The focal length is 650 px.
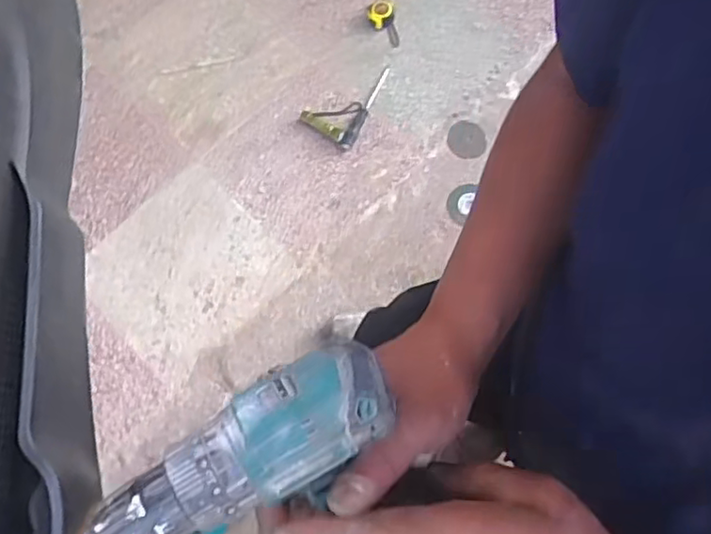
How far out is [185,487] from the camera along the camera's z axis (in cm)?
30.6

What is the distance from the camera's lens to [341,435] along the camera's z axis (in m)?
0.315

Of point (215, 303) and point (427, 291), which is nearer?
point (427, 291)

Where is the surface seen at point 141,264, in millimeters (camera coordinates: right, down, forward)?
(-498, -5, 1506)

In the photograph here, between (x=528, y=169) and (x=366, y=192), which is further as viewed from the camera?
(x=366, y=192)

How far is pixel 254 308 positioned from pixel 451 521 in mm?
1189

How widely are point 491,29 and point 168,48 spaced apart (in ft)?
2.676

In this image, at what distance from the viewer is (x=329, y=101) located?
1593mm

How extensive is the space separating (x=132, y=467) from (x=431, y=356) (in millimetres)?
1215

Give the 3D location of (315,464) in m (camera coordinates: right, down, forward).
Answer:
(-0.019, 0.096, 0.315)

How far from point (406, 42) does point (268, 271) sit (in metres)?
0.671

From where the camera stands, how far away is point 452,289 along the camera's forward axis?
434 mm

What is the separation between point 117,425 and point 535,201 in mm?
1232

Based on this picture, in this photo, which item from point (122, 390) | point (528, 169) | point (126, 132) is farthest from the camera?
point (126, 132)

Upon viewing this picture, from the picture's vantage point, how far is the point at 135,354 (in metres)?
1.452

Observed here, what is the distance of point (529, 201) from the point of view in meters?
0.449

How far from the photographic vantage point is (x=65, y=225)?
27.34 inches

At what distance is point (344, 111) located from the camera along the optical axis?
157.7 centimetres

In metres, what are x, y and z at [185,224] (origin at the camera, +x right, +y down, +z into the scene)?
(-0.401, -0.101, 1.527)

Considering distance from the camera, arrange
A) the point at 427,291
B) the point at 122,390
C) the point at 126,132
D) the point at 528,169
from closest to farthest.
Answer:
the point at 528,169
the point at 427,291
the point at 122,390
the point at 126,132

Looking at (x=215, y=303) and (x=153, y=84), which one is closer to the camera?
(x=215, y=303)

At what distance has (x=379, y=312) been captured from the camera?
3.011 feet

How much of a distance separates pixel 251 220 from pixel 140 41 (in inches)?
22.22
